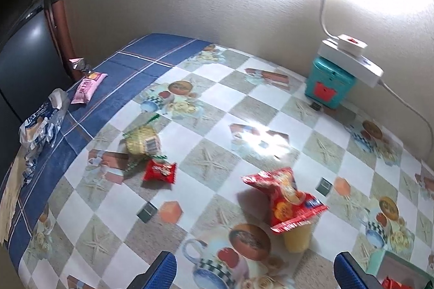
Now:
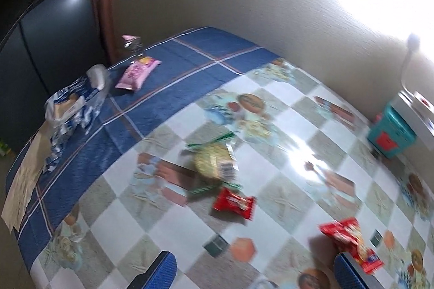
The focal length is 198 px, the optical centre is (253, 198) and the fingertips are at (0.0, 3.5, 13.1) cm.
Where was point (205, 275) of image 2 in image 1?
[140, 241]
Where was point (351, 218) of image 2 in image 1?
[284, 168]
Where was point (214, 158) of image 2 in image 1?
[141, 137]
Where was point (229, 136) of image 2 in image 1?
[156, 117]
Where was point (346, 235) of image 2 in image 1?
[271, 181]
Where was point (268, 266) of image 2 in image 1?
[194, 225]
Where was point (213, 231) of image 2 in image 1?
[144, 200]
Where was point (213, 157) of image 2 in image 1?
[140, 137]
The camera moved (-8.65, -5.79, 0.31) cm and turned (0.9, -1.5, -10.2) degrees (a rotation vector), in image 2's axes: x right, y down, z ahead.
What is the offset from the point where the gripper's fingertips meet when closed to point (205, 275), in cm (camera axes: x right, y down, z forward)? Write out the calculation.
In image 1: (140, 241)
Lens distortion: too large to triangulate
Depth ≈ 21.0 cm
Right of the camera ≈ -5.6 cm
Down from the camera ≈ 8.9 cm
Offset = (right, down, depth) - fingertips = (-5.6, 8.9, 21.0) - (0.0, 3.5, 13.1) = (-5.6, 5.4, 7.9) cm
Would the fingertips close on that exact spot? no
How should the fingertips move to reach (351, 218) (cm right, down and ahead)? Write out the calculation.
In image 1: (284, 168)
Lens distortion: too large to triangulate
Depth ≈ 26.0 cm
Right of the camera ≈ 14.0 cm
Down from the camera ≈ 3.0 cm
Offset = (right, down, depth) - fingertips = (14.0, 3.0, 26.0) - (0.0, 3.5, 13.1) = (14.0, -0.5, 12.9) cm
Would the fingertips close on that exact spot? no
